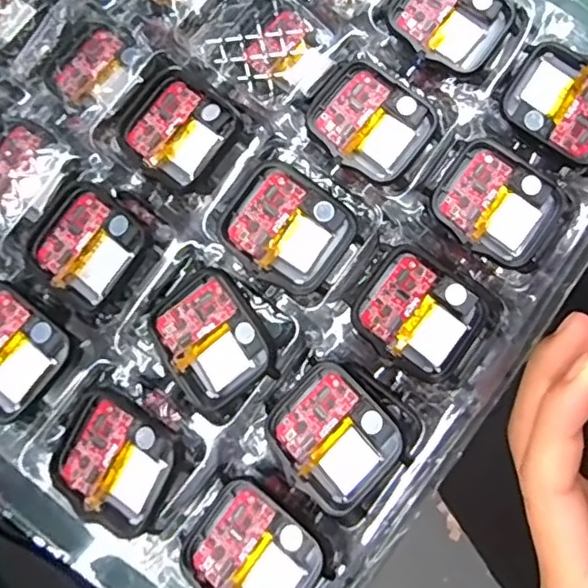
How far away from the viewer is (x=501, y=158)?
207 millimetres

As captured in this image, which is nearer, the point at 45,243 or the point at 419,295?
the point at 419,295

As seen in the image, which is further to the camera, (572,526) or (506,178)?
(506,178)

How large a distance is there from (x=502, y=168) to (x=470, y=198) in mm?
17

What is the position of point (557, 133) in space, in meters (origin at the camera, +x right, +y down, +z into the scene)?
(0.099, -0.060, 0.205)

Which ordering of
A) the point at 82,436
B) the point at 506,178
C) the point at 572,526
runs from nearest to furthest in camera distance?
the point at 572,526 < the point at 506,178 < the point at 82,436

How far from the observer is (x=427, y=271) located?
0.212 metres

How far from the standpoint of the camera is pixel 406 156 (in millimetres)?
213

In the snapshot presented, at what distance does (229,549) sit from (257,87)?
0.164 metres

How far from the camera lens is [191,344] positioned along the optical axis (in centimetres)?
22.6

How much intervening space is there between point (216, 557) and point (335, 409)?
61mm

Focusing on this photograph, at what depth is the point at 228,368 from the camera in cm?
22.8

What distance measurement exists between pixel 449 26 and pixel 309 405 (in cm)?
15.1

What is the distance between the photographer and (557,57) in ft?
0.666

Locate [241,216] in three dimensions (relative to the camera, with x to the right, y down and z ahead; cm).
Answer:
(-1.8, -2.9, 21.6)

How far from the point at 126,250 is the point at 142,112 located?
0.053 m

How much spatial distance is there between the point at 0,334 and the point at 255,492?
108 mm

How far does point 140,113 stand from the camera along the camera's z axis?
22.8 centimetres

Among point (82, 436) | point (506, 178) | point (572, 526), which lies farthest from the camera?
point (82, 436)

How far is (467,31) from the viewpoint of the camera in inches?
8.17

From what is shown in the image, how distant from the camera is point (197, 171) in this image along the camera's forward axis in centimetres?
21.7

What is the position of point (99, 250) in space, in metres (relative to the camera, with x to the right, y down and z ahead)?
(-0.070, -0.018, 0.230)
